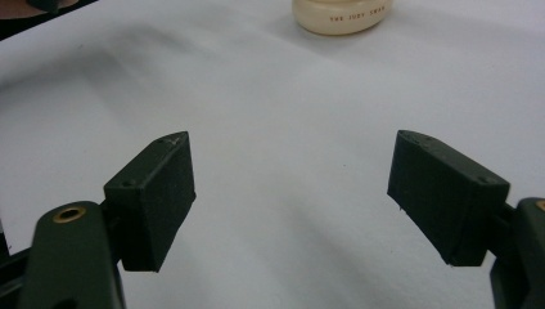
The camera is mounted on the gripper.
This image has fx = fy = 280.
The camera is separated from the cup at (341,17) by 26.0 cm.
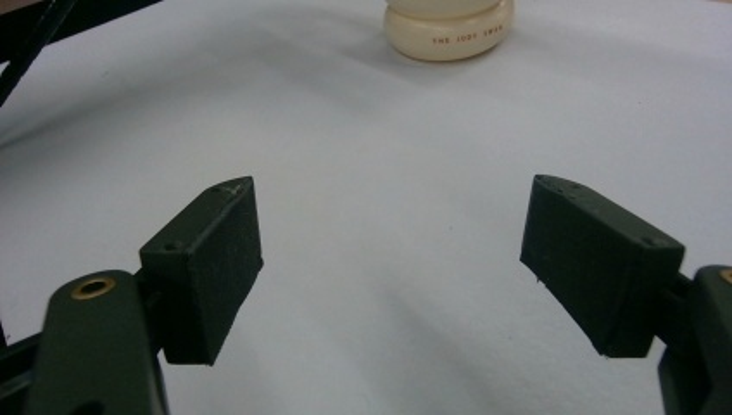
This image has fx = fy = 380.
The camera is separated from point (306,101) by 28.4 cm.
